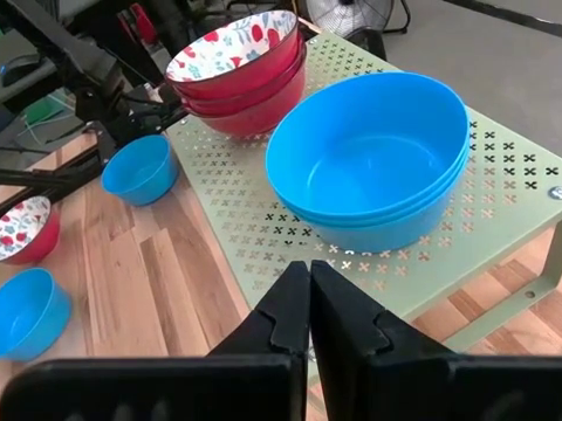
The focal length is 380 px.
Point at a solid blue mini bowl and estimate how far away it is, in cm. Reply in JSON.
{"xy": [368, 144], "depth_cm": 27.1}
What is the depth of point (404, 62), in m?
1.896
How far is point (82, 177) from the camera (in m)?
0.681
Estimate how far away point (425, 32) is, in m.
1.993
